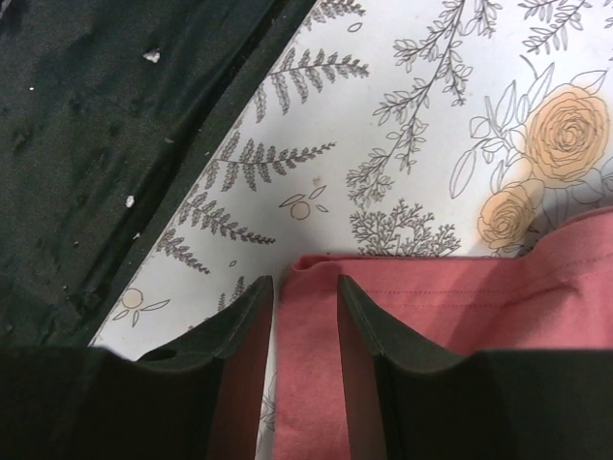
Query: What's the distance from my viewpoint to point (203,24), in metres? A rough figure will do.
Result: ~0.13 metres
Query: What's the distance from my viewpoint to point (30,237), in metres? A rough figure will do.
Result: ~0.13 metres
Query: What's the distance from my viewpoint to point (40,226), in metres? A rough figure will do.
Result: ~0.13 metres
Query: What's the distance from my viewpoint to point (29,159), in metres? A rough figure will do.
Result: ~0.13 metres
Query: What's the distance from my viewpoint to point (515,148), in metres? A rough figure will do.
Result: ~0.16 metres
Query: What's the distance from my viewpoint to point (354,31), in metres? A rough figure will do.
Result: ~0.13 metres
